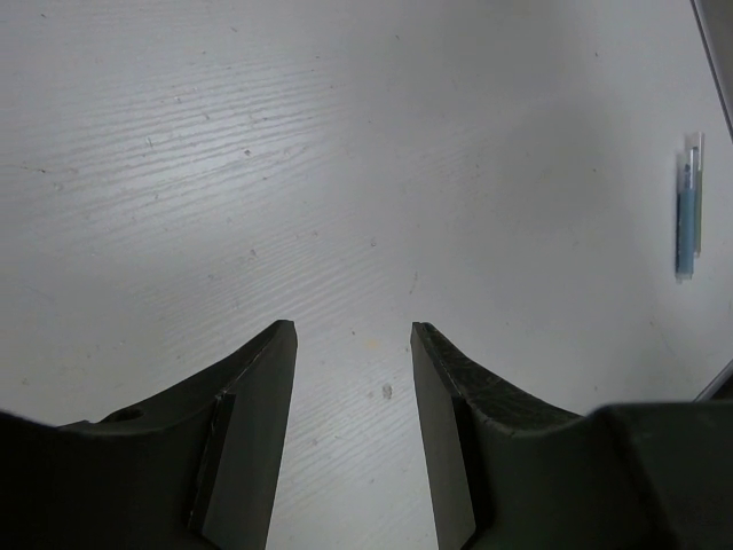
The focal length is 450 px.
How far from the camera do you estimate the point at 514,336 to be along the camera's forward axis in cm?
29.7

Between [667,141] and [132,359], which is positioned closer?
[132,359]

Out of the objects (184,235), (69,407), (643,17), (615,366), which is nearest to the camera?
(69,407)

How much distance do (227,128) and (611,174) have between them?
0.301 metres

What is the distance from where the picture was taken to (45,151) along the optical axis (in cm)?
18.5

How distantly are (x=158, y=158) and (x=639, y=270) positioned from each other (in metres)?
0.363

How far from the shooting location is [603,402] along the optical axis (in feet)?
1.095

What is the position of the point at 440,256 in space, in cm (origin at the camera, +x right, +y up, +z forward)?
(4.3, 1.5, 27.4)

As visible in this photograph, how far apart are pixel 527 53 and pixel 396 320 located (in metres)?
0.225

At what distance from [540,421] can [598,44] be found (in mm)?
404

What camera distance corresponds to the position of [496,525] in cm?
6.2

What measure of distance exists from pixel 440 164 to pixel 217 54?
0.139m

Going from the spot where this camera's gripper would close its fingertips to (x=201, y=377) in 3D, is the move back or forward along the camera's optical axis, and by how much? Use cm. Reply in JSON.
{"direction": "back", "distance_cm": 5.4}

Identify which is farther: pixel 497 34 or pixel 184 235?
pixel 497 34

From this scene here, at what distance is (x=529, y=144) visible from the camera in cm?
31.9

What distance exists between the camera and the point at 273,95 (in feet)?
0.764

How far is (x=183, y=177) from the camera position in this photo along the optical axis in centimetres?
20.9

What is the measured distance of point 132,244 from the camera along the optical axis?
19.7 centimetres

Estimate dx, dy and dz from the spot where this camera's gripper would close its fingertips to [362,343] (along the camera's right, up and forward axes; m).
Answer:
(0.002, -0.018, 0.096)

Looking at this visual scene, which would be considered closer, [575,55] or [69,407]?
[69,407]

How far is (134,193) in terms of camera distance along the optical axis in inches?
7.85

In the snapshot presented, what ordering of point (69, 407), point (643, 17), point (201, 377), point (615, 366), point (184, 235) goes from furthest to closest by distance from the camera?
point (643, 17), point (615, 366), point (184, 235), point (69, 407), point (201, 377)

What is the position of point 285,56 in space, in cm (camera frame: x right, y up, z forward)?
(-4.5, 12.0, 23.8)

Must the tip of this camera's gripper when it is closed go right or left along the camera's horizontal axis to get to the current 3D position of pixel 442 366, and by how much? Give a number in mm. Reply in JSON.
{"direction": "right", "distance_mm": 22}

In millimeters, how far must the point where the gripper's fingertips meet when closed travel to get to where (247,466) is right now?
63

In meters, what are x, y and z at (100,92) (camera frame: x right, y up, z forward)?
(-0.119, 0.084, 0.196)

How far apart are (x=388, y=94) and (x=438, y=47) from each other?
0.180 feet
